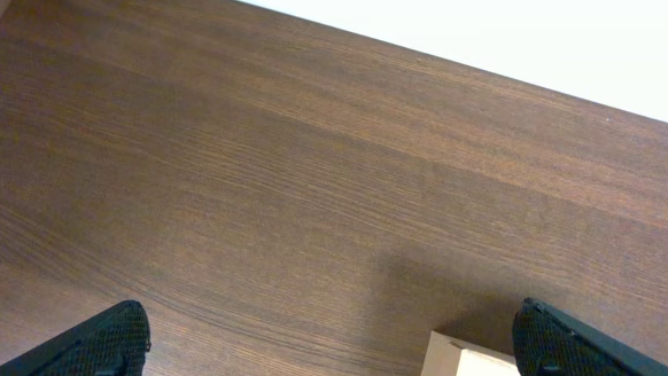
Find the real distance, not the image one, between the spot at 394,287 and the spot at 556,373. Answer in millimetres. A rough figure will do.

Around 368 millimetres.

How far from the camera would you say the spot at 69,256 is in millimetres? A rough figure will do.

Around 438 millimetres.

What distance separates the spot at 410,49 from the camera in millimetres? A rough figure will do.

Around 514 millimetres.

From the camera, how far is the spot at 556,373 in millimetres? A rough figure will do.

Around 81 millimetres.

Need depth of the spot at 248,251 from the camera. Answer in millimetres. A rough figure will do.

Around 445 millimetres.

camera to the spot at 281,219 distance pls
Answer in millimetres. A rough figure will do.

Around 455 millimetres.

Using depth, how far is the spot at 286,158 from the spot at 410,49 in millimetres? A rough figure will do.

Around 230 millimetres.

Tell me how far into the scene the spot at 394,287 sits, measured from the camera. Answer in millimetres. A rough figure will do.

Around 441 millimetres.

